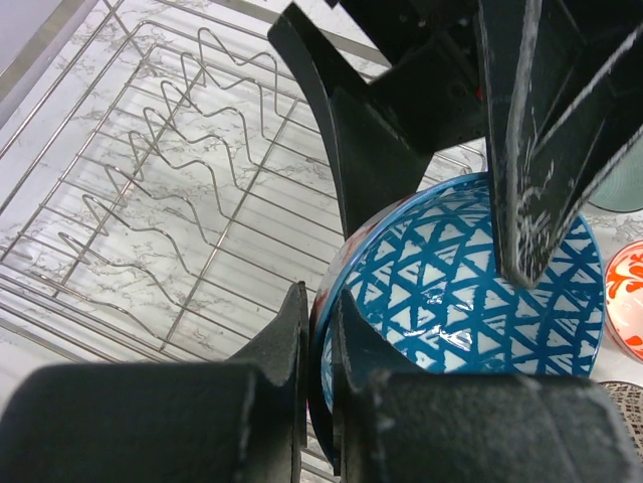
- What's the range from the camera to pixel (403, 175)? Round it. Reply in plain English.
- That's 0.19 metres.
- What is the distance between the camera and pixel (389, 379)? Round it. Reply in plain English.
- Close to 0.03 metres.
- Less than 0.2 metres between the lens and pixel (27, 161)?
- no
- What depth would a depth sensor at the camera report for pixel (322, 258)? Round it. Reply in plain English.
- It's roughly 0.39 metres from the lens.
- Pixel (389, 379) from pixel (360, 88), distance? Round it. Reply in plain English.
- Looks like 0.17 metres.
